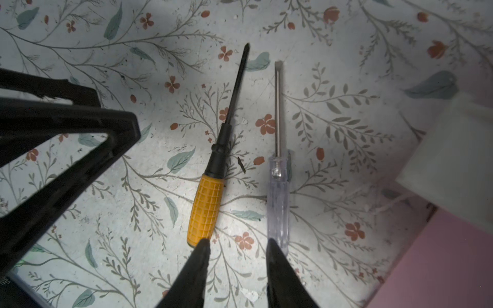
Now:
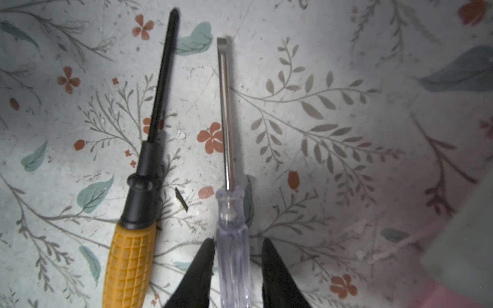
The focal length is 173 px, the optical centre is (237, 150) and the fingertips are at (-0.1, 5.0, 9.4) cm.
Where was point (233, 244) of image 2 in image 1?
[279, 192]
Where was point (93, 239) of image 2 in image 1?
[175, 192]
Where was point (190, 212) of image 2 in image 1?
[246, 174]
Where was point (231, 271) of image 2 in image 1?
[277, 211]
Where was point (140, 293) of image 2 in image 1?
[213, 224]
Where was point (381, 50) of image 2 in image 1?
[379, 72]
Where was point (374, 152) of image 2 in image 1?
[375, 136]
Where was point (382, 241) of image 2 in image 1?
[382, 198]
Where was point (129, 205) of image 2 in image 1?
[211, 162]
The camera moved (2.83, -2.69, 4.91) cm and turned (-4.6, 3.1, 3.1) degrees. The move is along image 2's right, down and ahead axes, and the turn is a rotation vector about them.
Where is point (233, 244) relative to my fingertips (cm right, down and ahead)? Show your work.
Match in image 1: (279, 192)
Lens distortion: small
Without the rotation = (279, 192) rotated by (4.6, -3.1, -3.1) degrees = (270, 175)
Shift in y = 175 - 244 = -69 px
Pixels from centre = 175 - 150 = 25 px
Depth = (focal length · move down - pixels from centre · move ahead) / shift = (173 · (-2.69) - 25 · 4.91) / (-69) = (-465.37 - 122.75) / (-69) = -588.12 / (-69) = 8.5 cm
Right of the camera ≈ -0.2 cm
Down from the camera ≈ 4.4 cm
From the fingertips = (right, down, depth) - fingertips = (-0.2, 4.4, 8.5) - (-0.1, 5.0, 9.4) = (-0.1, -0.6, -0.9) cm
If I closed now, would that point be between the fingertips? maybe
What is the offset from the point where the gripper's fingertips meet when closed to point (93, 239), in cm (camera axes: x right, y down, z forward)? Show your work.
Match in image 1: (175, 192)
Lens distortion: small
Without the rotation = (175, 192) rotated by (4.6, -3.1, -3.1) degrees = (167, 182)
Shift in x = 167 - 93 = 74 px
Pixels from centre = 167 - 237 = -70 px
Depth = (focal length · move right - pixels from centre · move ahead) / shift = (173 · 2.83 - (-70) · 4.91) / 74 = (489.59 - (-343.7)) / 74 = 833.29 / 74 = 11.3 cm
Right of the camera ≈ -9.5 cm
Down from the camera ≈ 5.5 cm
From the fingertips = (right, down, depth) - fingertips = (-9.5, 5.5, 11.3) - (-0.1, 5.0, 9.4) = (-9.4, 0.5, 1.9) cm
If I closed now, would that point be between the fingertips? no
